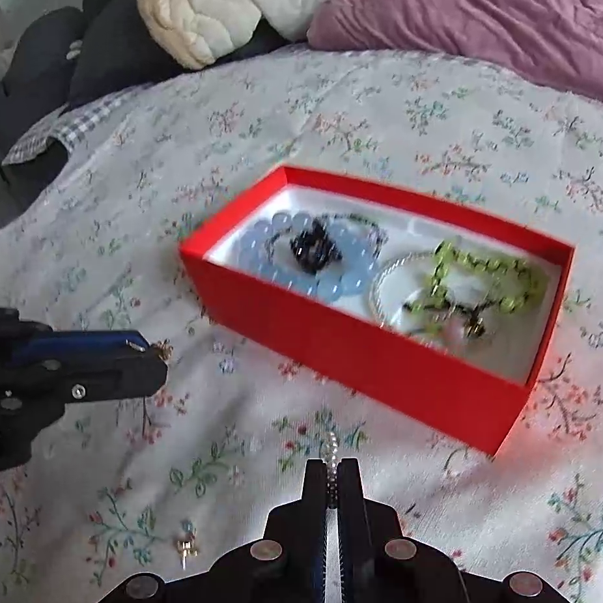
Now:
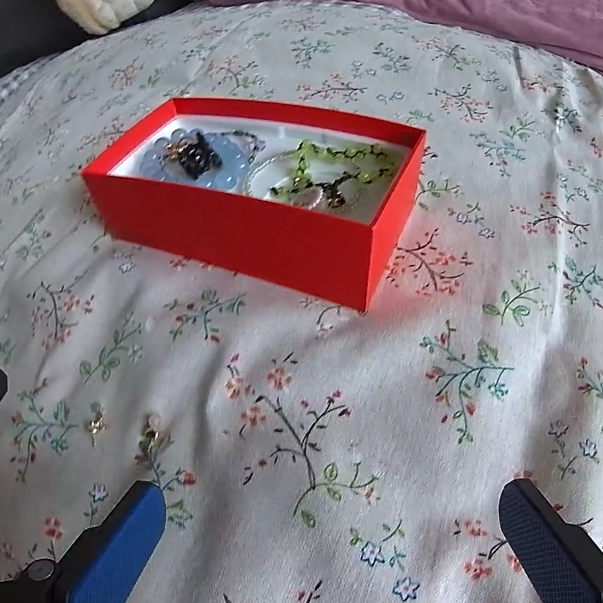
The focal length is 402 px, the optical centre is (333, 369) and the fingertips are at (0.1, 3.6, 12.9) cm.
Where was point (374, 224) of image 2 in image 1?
[527, 385]
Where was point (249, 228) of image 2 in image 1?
[381, 359]
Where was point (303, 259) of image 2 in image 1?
[439, 401]
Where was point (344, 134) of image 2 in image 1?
[481, 237]
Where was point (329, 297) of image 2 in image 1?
[457, 436]
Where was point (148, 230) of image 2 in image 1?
[256, 329]
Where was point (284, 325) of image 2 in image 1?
[408, 469]
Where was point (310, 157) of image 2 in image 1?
[447, 265]
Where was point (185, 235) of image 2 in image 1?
[300, 343]
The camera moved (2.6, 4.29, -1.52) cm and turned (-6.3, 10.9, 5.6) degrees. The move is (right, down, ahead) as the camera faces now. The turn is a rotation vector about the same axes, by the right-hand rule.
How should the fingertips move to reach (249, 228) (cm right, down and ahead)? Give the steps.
Same point in image 1: (381, 359)
Lens distortion: too large to triangulate
Estimated depth ≈ 17.4 cm
Right of the camera ≈ -3.9 cm
Down from the camera ≈ -6.5 cm
From the fingertips = (right, down, depth) - fingertips = (-3.9, -6.5, 17.4) - (0.1, 3.6, 12.9) = (-4.0, -10.1, 4.5) cm
Would closing now pinch that exact spot? no
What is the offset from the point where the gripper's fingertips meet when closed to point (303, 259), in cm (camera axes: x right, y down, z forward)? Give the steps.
Same point in image 1: (439, 401)
Lens distortion: small
Corrected for the turn = (439, 401) rotated by (6.3, -10.9, -5.6) degrees = (361, 350)
Shift in y = 350 - 259 = 91 px
Pixels from centre = 350 - 369 = -19 px
Depth = (focal length * move down - pixels from centre * move ahead) / shift = (402 * 4.29 - (-19) * (-1.52)) / 91 = (1724.58 - 28.88) / 91 = 1695.7 / 91 = 18.6 cm
Right of the camera = (x - centre x) * depth / focal length = (303 - 333) * 18.6 / 402 = -1.4 cm
Down from the camera = (y - centre y) * depth / focal length = (259 - 369) * 18.6 / 402 = -5.1 cm
From the fingertips = (right, down, depth) - fingertips = (-1.4, -5.1, 18.6) - (0.1, 3.6, 12.9) = (-1.5, -8.7, 5.7) cm
Would closing now pinch that exact spot? no
